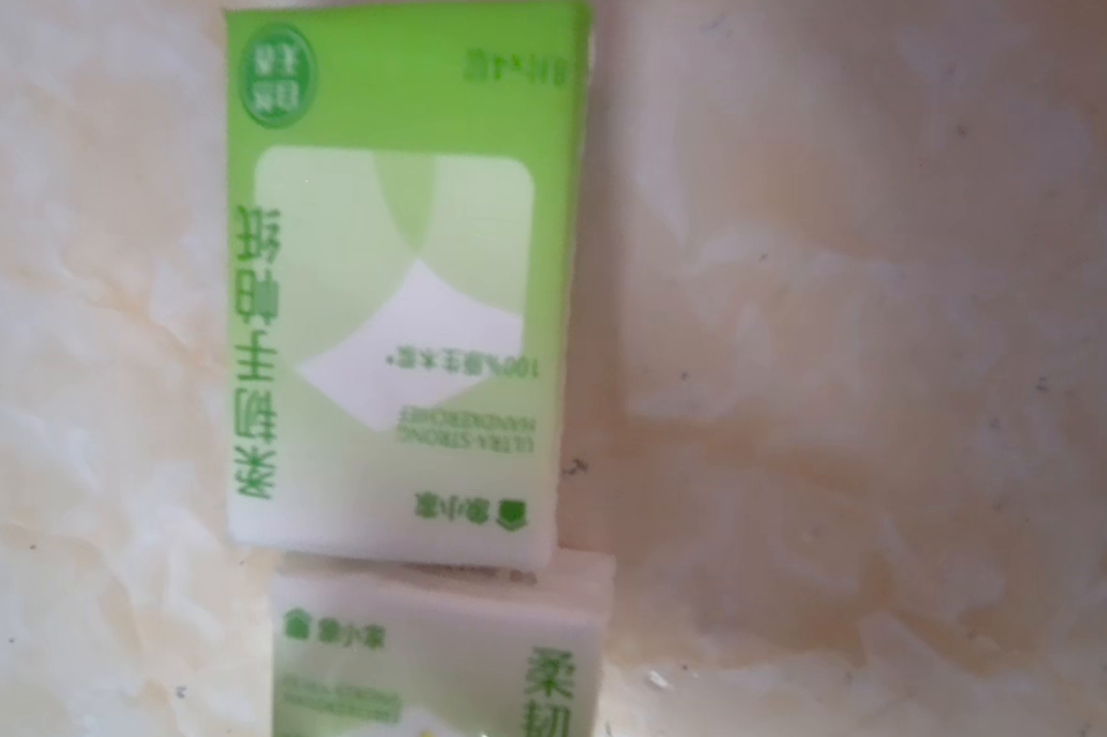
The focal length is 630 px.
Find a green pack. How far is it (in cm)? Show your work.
Location: (406, 117)
Endpoints: (229, 284), (568, 284)
Span in the image = 568 − 229 = 339 px
True span ≈ 4.9 cm
Depth = focal length × true span ÷ span in the image = 630 × 4.9 ÷ 339 = 9.1 cm
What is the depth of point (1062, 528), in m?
0.106
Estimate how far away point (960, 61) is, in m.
0.098
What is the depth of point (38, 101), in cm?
12.1
